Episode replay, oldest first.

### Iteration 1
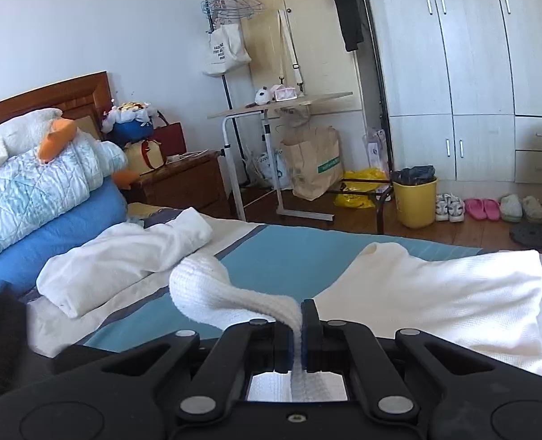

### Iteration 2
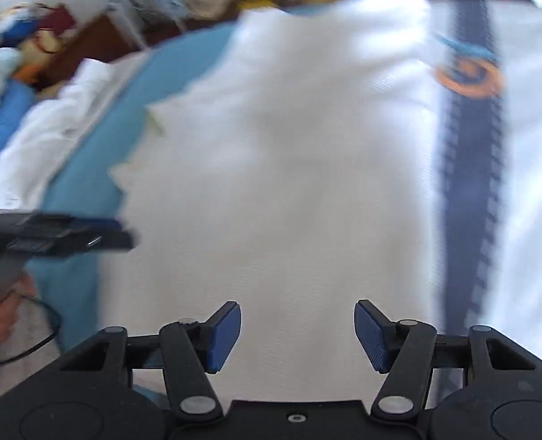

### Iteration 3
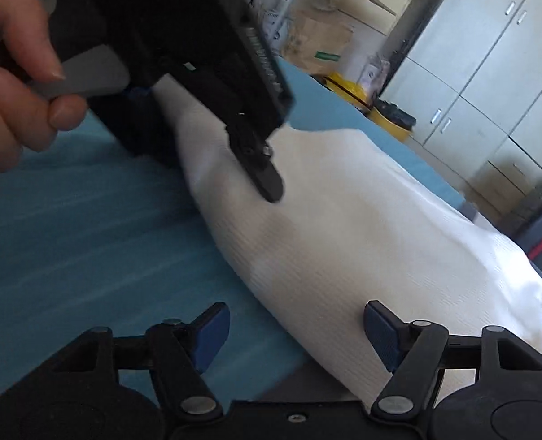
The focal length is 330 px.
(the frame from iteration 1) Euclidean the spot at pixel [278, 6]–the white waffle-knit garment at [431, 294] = 6.7 feet
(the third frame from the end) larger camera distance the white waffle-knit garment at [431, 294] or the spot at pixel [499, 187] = the spot at pixel [499, 187]
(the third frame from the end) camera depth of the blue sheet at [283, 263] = 2.0 feet
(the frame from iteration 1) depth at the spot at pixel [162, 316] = 1.8 feet
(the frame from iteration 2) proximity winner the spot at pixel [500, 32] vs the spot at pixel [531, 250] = the spot at pixel [531, 250]
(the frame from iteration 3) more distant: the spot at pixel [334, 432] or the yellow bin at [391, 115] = the yellow bin at [391, 115]
